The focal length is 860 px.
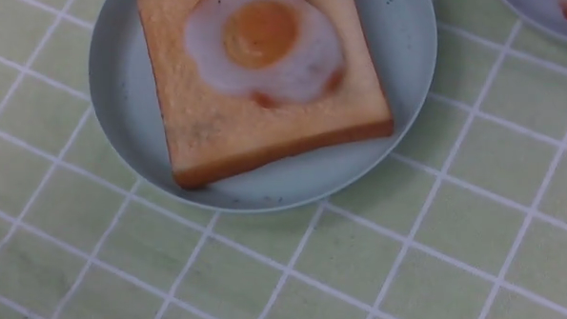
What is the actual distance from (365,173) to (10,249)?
7.60 inches

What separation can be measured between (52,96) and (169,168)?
87mm

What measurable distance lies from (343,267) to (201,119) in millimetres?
107

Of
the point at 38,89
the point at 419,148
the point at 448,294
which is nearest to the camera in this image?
the point at 448,294

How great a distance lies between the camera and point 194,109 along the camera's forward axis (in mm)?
455

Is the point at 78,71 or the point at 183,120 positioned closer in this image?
the point at 183,120

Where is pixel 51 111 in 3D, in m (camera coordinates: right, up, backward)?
(-0.129, 0.026, -0.491)

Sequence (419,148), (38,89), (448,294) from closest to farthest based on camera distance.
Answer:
(448,294) < (419,148) < (38,89)

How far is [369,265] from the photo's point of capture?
426mm

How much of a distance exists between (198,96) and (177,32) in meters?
0.042

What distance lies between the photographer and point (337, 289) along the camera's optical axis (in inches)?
16.68

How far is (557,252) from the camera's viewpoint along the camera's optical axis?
41.4 centimetres

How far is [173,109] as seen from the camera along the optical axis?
457 mm

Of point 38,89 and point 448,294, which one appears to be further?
point 38,89

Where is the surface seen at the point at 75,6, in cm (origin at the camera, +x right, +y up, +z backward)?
(-12.1, 8.9, -51.7)

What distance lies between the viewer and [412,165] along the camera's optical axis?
444 millimetres

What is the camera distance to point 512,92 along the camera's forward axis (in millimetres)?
452

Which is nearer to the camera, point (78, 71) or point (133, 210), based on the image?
point (133, 210)

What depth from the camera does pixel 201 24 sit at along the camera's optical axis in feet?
1.544

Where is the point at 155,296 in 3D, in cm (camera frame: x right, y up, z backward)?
(-6.5, -7.0, -43.7)

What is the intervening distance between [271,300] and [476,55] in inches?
6.70

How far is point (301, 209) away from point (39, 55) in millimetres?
183

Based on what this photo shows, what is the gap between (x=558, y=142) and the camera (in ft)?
1.434
